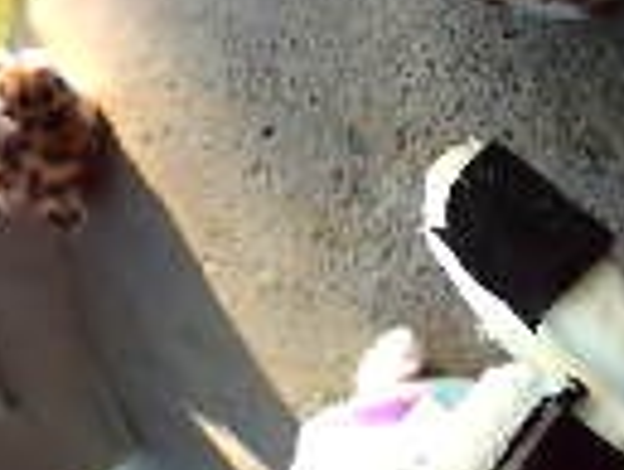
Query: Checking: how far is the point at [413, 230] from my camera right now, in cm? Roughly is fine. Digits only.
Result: 11
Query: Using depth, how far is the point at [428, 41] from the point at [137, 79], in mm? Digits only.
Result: 142
